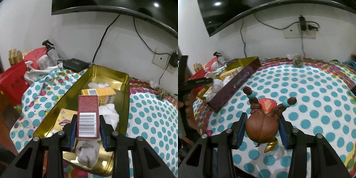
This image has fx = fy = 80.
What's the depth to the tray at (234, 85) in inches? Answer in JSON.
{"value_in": 11.9}
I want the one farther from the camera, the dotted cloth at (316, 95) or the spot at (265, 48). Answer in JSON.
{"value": "spot at (265, 48)"}
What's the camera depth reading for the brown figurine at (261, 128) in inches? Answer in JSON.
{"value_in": 3.2}
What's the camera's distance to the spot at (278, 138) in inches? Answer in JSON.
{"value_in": 6.0}
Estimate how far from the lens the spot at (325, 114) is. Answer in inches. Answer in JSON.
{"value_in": 6.3}
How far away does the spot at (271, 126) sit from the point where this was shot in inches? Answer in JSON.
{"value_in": 3.4}
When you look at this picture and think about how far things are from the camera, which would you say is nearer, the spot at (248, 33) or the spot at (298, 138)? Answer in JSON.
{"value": "spot at (298, 138)"}
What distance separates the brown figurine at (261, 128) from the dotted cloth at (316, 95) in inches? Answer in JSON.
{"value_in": 7.9}
